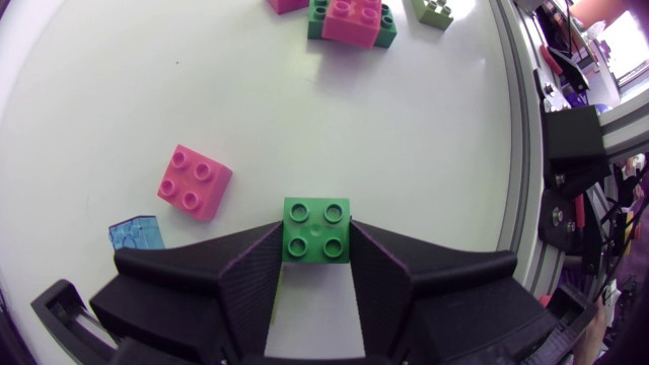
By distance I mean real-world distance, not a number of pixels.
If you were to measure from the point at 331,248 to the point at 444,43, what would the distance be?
7.76 inches

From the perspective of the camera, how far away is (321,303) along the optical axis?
0.117 meters

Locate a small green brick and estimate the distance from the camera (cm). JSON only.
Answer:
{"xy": [316, 223], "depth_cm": 10.4}

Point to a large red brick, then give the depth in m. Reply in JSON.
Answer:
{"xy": [352, 20], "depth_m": 0.109}

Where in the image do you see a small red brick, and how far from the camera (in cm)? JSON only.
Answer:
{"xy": [194, 183], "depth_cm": 10.6}

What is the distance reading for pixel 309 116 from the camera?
0.139 meters

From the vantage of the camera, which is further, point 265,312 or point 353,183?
point 353,183

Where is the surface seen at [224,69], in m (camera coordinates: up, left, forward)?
(0.066, 0.061, 0.141)

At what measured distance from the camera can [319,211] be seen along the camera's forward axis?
10.6cm

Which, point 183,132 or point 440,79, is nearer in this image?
point 183,132

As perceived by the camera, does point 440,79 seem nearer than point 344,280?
No

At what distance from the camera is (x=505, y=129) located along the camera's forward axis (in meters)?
0.152

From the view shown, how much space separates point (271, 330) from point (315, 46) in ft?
0.624

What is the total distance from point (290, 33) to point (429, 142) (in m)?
0.126

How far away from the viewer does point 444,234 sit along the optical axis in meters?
0.130

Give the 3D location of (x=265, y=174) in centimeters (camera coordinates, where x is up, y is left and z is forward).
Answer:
(-0.6, 2.8, 13.0)

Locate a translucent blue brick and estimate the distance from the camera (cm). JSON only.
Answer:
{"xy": [137, 232], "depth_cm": 9.8}

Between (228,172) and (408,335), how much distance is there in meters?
0.114

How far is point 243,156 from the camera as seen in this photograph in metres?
0.131

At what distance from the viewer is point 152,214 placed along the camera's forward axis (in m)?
0.119

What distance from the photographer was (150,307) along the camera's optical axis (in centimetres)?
2.9
